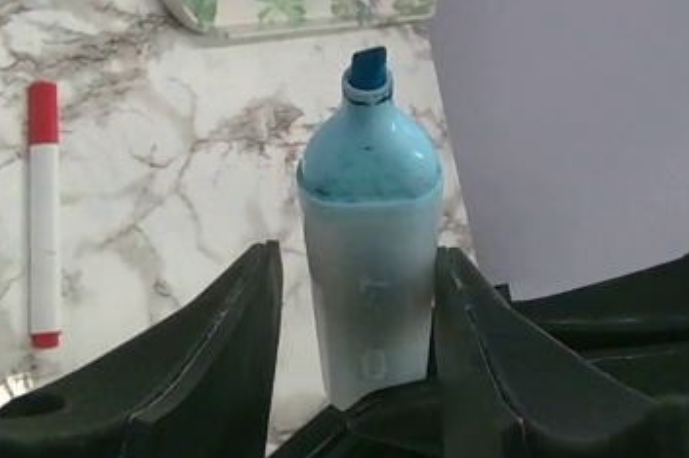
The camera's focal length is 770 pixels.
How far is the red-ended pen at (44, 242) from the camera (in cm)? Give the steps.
Real span ≈ 12.2 cm
Endpoints: (42, 82), (46, 347)
Apparent span = √((46 − 42)² + (347 − 82)²) = 265 px
Depth = focal length × real span / apparent span = 770 × 12.2 / 265 = 35.4 cm
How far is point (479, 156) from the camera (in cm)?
88.2
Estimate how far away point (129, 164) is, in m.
0.409
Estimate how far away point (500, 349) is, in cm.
9.1
